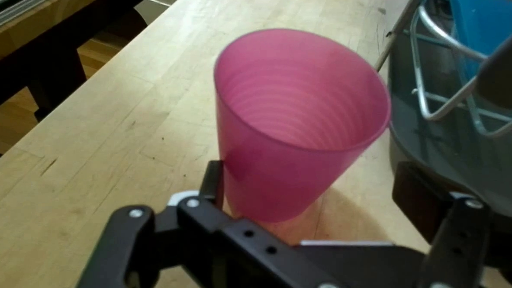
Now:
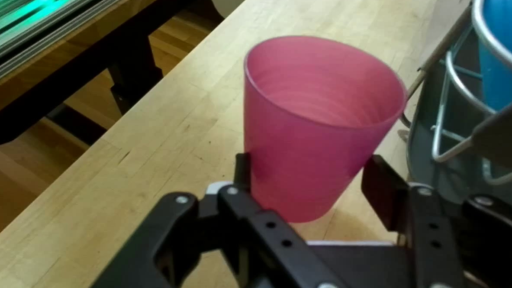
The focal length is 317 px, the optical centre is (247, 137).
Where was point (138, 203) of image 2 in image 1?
[72, 222]
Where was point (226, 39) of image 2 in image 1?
[169, 29]
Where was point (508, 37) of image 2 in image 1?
out of view
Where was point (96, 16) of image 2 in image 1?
[9, 22]
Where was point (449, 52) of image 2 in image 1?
[421, 7]
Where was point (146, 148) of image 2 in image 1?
[79, 153]
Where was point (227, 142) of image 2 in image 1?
[185, 137]
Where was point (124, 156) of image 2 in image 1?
[49, 165]
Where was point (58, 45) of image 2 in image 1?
out of view
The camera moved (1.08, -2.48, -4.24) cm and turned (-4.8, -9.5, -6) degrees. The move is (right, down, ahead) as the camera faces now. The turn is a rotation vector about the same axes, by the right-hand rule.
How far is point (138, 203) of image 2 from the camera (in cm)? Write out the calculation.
Same point in image 1: (72, 222)
Lens distortion: small
Without the rotation = (72, 222) rotated by (4.8, 9.5, 6) degrees = (132, 175)
Parallax in y = 175 − 203 = -28 px
Pixels from centre = 175 − 137 = 38 px
Depth = (focal length × move down − pixels from centre × move ahead) / parallax = (317 × (-2.48) − 38 × (-4.24)) / (-28) = (-786.16 − (-161.12)) / (-28) = -625.04 / (-28) = 22.3 cm
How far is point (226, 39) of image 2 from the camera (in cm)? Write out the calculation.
Same point in image 1: (169, 29)
Lens distortion: small
Without the rotation = (169, 29) rotated by (4.8, 9.5, 6) degrees = (234, -4)
Parallax in y = -4 − 39 = -43 px
Pixels from centre = -4 − 137 = -141 px
Depth = (focal length × move down − pixels from centre × move ahead) / parallax = (317 × (-2.48) − (-141) × (-4.24)) / (-43) = (-786.16 − 597.84) / (-43) = -1384 / (-43) = 32.2 cm
